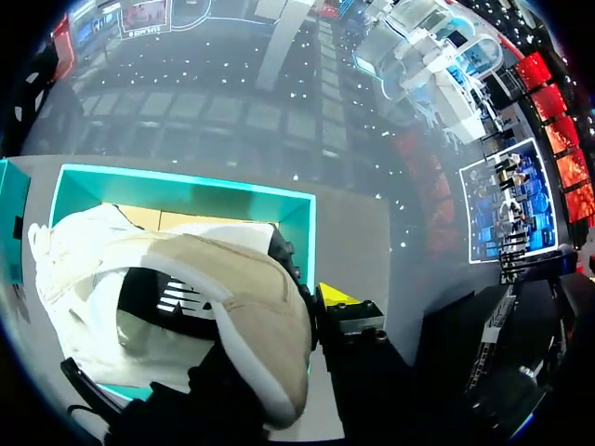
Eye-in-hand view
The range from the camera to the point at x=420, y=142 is 628 mm.
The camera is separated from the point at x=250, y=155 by 361 mm.
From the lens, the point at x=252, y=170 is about 356 mm away.
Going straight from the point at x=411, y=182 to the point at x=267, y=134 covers 445 mm.
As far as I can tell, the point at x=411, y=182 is 540 mm from the camera.
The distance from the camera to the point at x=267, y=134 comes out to 384 mm.
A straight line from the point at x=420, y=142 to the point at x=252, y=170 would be 646 mm long.
